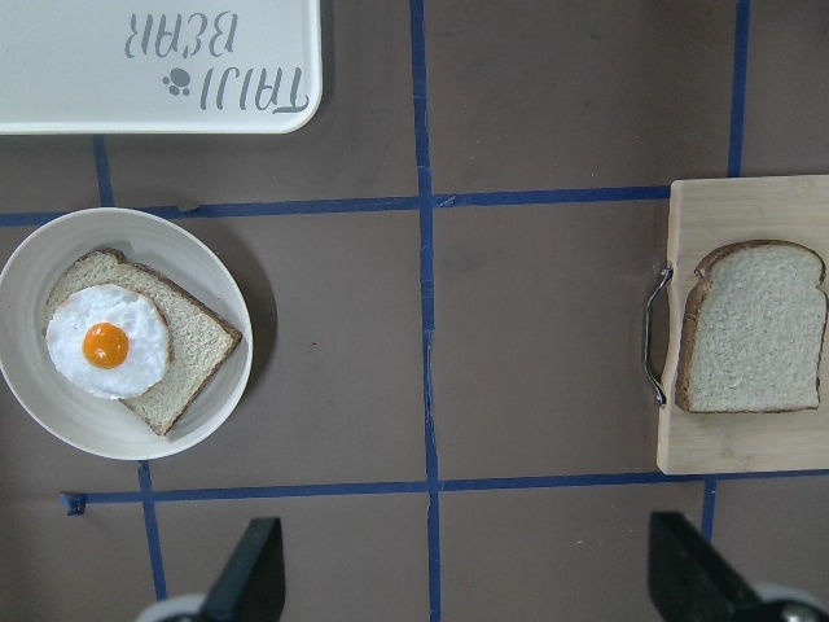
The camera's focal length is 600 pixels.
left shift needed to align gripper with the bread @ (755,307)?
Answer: no
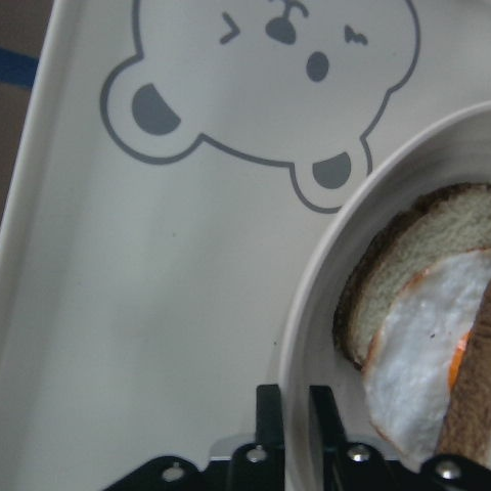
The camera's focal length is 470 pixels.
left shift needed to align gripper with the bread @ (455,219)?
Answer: no
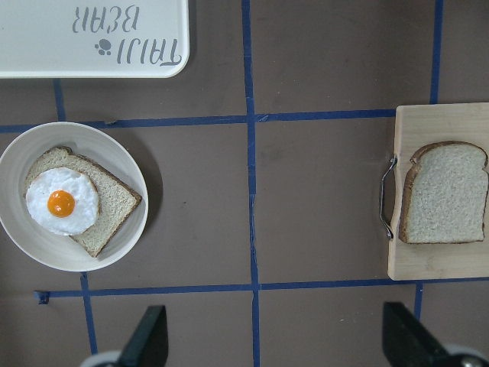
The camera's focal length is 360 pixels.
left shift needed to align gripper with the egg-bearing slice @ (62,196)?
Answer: yes
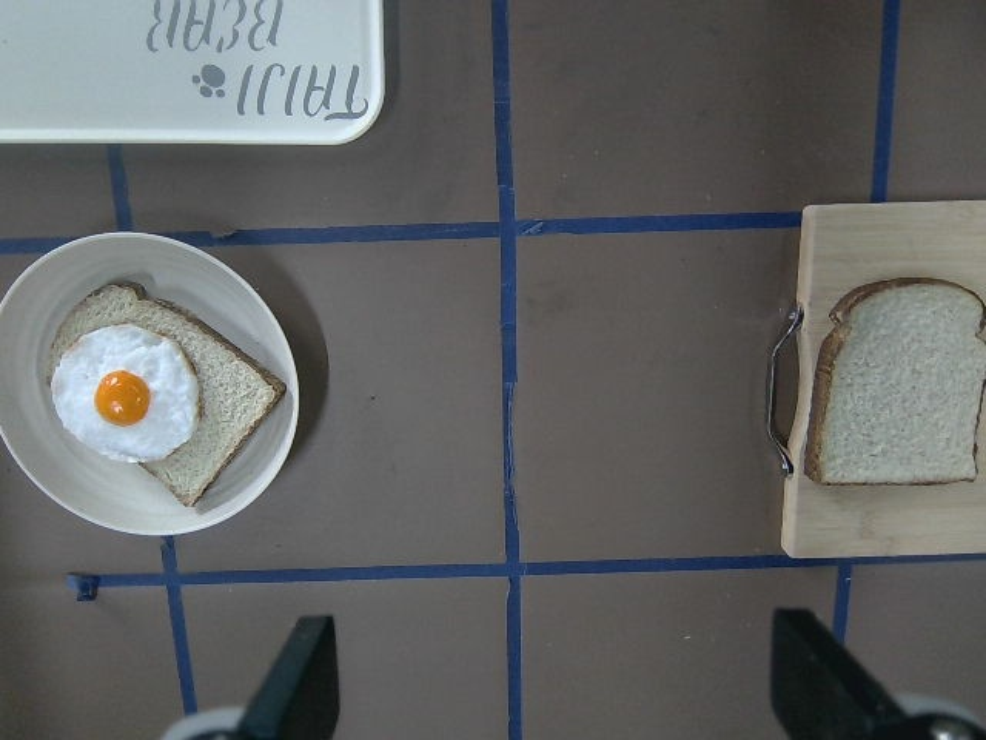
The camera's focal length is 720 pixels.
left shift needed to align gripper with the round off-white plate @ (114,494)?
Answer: yes
